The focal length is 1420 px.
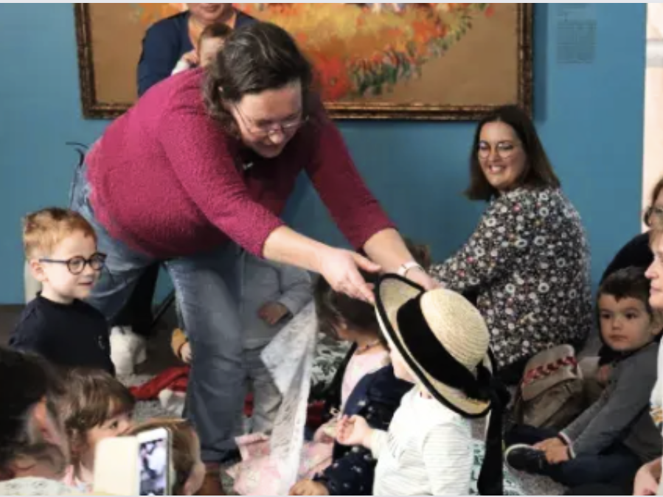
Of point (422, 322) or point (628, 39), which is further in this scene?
point (628, 39)

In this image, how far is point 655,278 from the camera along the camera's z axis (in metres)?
2.78

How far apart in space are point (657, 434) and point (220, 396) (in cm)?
99

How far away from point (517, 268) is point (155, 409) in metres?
0.88

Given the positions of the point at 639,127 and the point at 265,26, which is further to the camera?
the point at 639,127

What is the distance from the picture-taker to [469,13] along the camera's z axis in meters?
3.97

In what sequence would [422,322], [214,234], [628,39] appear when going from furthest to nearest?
1. [628,39]
2. [214,234]
3. [422,322]

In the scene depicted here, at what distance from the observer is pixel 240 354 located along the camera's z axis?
2.98 meters

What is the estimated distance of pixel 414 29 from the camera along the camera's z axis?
4032mm

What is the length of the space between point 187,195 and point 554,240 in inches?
37.3

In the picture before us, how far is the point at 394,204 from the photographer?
4.15 meters

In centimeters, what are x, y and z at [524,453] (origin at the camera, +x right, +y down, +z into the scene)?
(45, 48, 334)

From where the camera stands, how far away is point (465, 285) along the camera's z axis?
10.7 feet

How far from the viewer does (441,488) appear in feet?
7.96

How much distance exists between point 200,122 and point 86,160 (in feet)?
1.65

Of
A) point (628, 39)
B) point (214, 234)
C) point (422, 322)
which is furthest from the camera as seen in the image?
point (628, 39)

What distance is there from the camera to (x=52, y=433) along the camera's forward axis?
2.72 m

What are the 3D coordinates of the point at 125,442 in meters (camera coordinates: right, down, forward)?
(-0.40, 0.38, 2.75)

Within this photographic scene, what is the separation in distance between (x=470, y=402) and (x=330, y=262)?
0.35 meters

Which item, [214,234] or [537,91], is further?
[537,91]

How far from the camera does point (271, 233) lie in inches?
101

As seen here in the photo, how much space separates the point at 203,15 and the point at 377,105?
2.01ft

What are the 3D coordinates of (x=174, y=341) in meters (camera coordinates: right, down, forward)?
(-0.35, 0.21, 3.13)
